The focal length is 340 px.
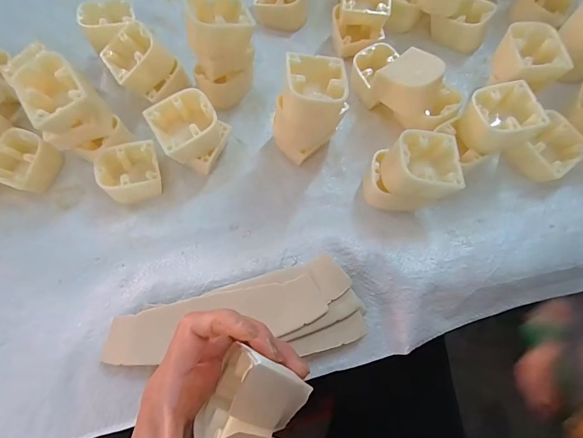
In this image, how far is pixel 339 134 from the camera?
1.203ft

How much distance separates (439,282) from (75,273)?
1.080ft

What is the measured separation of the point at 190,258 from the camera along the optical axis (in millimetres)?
323

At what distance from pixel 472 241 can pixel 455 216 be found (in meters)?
0.029

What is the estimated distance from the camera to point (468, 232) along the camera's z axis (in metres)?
0.307

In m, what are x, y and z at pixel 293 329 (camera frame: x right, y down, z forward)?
(0.002, 0.089, 0.278)

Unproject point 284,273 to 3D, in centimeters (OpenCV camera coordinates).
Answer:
(-0.6, 4.7, 29.9)

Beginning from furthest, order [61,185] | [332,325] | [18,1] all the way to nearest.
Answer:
[18,1], [61,185], [332,325]

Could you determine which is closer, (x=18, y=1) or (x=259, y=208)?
(x=259, y=208)

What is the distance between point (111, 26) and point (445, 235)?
0.385 m

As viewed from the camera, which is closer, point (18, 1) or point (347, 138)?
point (347, 138)

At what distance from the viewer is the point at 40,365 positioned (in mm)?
291

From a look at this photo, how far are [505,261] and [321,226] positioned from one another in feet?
0.529

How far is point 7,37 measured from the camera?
43.5 centimetres

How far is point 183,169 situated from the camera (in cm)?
36.3

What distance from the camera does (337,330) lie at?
283 mm

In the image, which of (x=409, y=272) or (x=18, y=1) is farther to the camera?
(x=18, y=1)

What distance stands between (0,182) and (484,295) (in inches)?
18.80

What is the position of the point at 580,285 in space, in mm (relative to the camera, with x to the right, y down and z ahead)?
(268, 61, 320)

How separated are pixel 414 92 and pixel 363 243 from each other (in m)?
0.147

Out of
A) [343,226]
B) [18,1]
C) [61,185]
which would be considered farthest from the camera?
[18,1]

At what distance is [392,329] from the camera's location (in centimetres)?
29.3

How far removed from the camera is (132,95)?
15.62 inches
